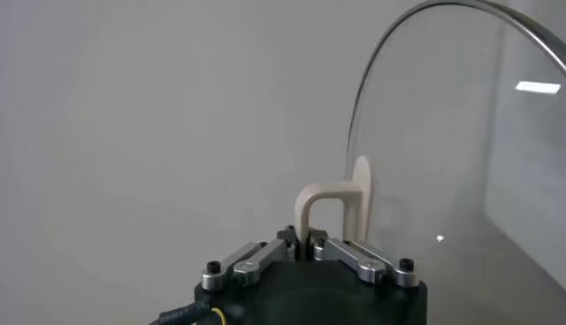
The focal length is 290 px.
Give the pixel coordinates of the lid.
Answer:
[442,177]

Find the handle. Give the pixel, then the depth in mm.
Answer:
[332, 207], 656 mm

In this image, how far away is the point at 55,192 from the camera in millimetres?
735

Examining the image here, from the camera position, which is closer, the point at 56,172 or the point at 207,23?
the point at 207,23

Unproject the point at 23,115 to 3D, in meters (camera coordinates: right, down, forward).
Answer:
(-0.622, -0.118, 0.681)

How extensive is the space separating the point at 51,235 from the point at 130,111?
1.477 feet

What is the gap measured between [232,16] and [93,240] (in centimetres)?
67.0

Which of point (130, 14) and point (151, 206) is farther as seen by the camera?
point (151, 206)

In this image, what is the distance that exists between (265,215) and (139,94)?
1.264 ft

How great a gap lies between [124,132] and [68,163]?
0.602 ft

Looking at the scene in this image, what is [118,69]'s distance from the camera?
0.62 meters

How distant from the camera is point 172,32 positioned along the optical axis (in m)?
0.58

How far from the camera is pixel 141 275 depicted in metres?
0.78

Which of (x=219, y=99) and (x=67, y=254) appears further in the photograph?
(x=67, y=254)

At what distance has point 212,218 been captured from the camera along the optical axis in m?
0.70

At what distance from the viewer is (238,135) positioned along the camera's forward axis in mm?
625

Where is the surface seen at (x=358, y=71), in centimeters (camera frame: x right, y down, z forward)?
(13.9, -17.8, 55.3)

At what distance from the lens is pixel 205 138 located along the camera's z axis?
2.091 feet

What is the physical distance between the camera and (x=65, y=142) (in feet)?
2.26
